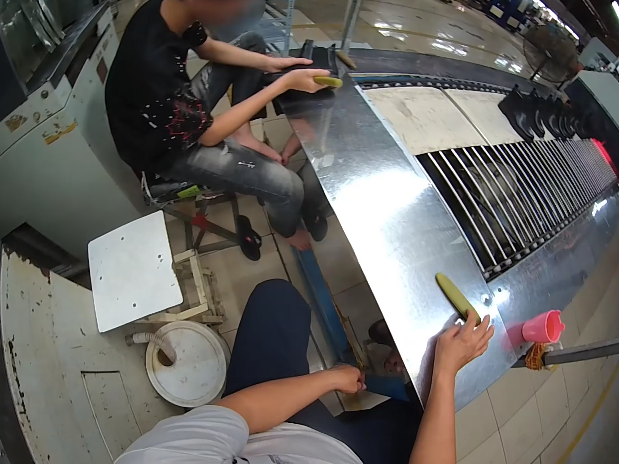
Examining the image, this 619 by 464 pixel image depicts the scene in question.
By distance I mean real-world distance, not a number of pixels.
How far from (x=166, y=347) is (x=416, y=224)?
844 millimetres

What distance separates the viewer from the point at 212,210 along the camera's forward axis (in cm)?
140.0

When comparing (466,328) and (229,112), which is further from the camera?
(229,112)

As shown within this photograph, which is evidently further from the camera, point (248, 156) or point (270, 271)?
point (270, 271)

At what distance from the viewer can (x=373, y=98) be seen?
3.000 ft

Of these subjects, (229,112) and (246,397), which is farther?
(229,112)

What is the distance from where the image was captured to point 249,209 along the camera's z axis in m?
1.425

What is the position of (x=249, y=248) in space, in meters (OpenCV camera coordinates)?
(-0.291, 0.079, 1.316)

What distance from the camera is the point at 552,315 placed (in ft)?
1.518

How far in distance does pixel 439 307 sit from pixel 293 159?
0.681 meters

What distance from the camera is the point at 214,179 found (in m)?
0.740

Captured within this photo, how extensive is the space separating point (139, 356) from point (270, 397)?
66.5 cm

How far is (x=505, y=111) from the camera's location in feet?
3.267

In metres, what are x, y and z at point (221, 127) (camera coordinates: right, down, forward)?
(-0.222, -0.264, 0.633)

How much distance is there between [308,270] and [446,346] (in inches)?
27.46

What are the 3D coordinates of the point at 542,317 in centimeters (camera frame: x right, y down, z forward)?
(56.4, 19.8, 46.1)

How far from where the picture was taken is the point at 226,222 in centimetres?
134.9

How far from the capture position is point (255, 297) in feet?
2.050

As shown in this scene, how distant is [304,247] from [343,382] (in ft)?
2.043

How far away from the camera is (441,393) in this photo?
1.331 feet

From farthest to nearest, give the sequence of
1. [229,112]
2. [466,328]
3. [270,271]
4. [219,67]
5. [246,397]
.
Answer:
[270,271] > [219,67] > [229,112] > [466,328] > [246,397]

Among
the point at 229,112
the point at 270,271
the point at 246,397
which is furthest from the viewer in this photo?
the point at 270,271

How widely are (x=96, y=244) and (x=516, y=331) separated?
124.2cm
